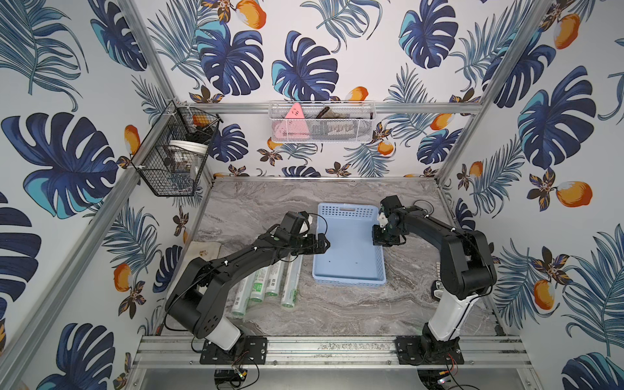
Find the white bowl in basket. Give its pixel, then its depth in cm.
(196, 147), 81.5 cm
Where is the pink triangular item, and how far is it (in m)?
(296, 111), 0.900 m
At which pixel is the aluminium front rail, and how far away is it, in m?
(481, 353), 0.769 m
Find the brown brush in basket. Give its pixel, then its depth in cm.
(326, 113), 92.3 cm
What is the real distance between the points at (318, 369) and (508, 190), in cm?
86.7
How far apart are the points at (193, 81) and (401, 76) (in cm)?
75.8
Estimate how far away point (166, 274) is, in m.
0.923
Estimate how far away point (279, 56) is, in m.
0.825
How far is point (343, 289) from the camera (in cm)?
88.6
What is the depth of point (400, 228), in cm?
73.4
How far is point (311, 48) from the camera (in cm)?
80.6
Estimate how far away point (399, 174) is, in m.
1.282
